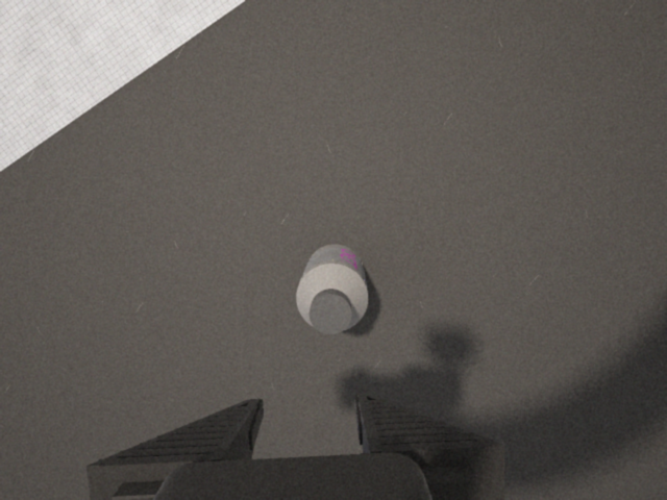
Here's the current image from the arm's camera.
The bottle, left of the hand or right of it? Answer: right
Measure how far the surface at x=15, y=225 is from the gripper's fingertips. Measure in cm. A rough figure will do. Write numbers in words. Answer: forty centimetres
Give the horizontal offset in the image from the fingertips to the surface at x=265, y=250. Measure in cm. A rough figure will do. Write numbers in words. Answer: five centimetres left
In the tool frame, what's the up-or-down component of the offset to the surface at x=476, y=98 from the tool axis, in cm? A rough figure will do. Write numbers in words. Answer: seventeen centimetres up
What advance is still needed to bring the fingertips level with the bottle, in cm? A rough figure will do. Write numbers in words. Answer: fourteen centimetres
From where this photo was taken, how far away is the surface at x=265, y=250, in cm? A rough figure will do. Write numbers in words. Answer: forty-one centimetres
Tell me which way, left or right, the TCP should go for the surface at x=476, y=98. Answer: right
